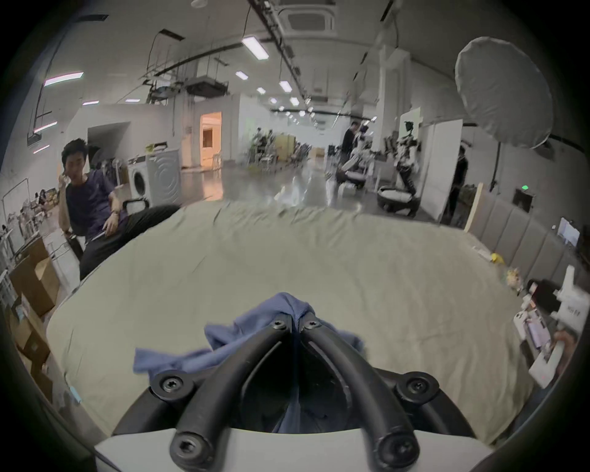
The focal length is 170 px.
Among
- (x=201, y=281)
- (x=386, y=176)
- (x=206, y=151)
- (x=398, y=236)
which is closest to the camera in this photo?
(x=201, y=281)

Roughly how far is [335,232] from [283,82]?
766.9 cm

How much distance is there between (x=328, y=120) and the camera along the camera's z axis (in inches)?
238.38

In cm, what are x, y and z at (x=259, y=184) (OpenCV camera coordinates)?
(-81.9, -119.0, 382.1)

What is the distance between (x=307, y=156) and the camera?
6.36 metres

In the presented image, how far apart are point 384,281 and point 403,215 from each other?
2521mm

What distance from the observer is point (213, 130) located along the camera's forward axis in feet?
19.11

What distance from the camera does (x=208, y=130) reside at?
582.4 centimetres

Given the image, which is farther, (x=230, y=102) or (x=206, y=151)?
(x=206, y=151)

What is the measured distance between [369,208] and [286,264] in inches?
100.56

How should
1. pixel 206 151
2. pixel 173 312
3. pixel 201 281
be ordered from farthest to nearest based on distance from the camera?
pixel 206 151
pixel 201 281
pixel 173 312

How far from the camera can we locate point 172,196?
204.8 cm

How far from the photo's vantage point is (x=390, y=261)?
0.57 meters

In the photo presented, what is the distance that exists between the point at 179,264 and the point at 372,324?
1.873 feet

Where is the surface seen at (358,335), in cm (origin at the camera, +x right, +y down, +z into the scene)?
(13.5, 21.1, 32.0)

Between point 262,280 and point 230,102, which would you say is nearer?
point 262,280

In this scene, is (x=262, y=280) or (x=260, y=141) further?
(x=260, y=141)

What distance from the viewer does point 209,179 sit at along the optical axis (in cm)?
422.6

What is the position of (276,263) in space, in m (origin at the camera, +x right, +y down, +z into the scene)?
(-0.056, 0.082, 0.528)

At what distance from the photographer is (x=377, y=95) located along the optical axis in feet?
15.97

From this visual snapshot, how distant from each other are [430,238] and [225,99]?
7.84m

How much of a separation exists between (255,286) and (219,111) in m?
7.73

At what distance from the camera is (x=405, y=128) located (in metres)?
2.04
